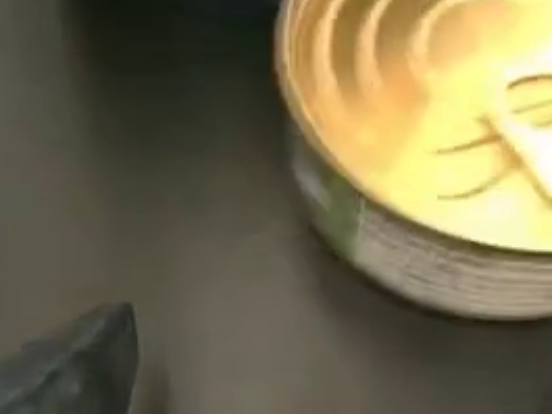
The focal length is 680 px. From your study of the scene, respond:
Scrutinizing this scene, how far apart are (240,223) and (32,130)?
59mm

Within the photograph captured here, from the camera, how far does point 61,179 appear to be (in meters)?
0.166

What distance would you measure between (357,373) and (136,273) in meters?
0.053

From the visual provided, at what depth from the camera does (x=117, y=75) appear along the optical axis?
7.14 inches

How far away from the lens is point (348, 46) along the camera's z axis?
0.128 metres

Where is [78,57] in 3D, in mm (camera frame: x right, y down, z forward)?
(-52, -40, 186)

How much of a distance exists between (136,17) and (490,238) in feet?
0.413

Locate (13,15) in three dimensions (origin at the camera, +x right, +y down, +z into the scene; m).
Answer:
(-0.072, -0.053, 0.195)

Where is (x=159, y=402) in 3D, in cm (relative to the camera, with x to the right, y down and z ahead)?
(-2.3, 4.0, 13.7)

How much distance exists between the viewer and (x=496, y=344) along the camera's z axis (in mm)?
138

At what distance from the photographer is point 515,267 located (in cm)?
11.0

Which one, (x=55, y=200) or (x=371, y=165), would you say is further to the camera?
(x=55, y=200)

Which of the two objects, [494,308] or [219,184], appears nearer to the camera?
[494,308]

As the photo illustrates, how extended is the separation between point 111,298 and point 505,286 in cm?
8.3

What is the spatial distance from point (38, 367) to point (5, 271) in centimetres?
7.9

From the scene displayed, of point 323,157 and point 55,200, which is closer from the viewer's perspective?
point 323,157

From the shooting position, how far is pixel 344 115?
0.121m

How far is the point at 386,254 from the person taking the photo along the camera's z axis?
12.1 centimetres

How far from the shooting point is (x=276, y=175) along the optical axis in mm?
162

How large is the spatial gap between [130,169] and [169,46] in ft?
0.130

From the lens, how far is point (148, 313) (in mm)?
147
